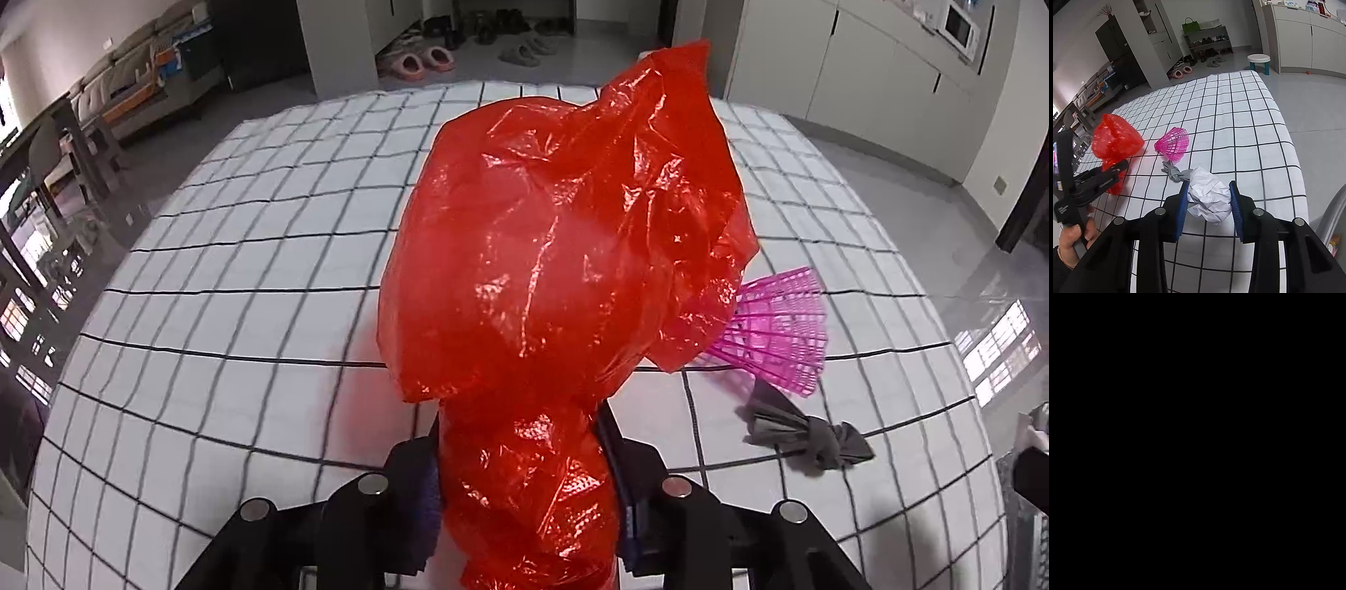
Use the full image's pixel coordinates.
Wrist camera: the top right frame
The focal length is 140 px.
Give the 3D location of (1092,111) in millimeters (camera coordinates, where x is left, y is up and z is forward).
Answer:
(2569, 879, 2525)

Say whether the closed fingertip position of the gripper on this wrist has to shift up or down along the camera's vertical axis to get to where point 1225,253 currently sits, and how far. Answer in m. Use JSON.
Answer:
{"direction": "down", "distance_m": 0.085}

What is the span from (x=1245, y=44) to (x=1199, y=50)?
94.4 centimetres

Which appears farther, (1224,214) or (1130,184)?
(1130,184)

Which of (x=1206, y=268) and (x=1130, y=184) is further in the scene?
(x=1130, y=184)

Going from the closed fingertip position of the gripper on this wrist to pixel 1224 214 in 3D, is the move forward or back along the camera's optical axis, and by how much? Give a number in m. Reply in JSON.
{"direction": "back", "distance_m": 0.020}

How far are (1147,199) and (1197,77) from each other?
1789 millimetres

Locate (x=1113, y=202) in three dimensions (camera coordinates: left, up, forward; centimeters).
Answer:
(18.5, -11.4, 23.5)

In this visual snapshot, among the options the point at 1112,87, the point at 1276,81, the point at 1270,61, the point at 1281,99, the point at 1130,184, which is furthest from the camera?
the point at 1112,87

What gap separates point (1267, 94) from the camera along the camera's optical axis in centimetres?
29.6

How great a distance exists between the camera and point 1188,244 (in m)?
0.15

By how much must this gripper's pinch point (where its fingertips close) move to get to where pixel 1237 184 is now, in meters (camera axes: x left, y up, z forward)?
(-0.043, -0.010, 0.057)

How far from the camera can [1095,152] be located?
0.19 m

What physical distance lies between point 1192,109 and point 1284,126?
0.22 metres

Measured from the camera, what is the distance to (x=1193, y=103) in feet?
1.18

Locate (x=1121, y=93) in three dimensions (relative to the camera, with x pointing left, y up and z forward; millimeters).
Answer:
(1847, 1252, 2712)

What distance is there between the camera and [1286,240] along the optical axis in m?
0.05

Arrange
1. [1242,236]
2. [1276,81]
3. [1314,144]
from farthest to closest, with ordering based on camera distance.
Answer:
[1276,81], [1314,144], [1242,236]

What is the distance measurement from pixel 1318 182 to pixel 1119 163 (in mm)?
785

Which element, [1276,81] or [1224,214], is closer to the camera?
[1224,214]

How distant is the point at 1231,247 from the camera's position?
0.13 metres

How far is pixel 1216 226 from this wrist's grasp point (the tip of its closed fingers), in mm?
66

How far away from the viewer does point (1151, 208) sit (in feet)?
0.67

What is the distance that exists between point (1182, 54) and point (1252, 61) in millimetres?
1924

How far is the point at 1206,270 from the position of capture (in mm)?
119

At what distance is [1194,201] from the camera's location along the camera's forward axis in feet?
0.37

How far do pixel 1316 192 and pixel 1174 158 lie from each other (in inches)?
25.79
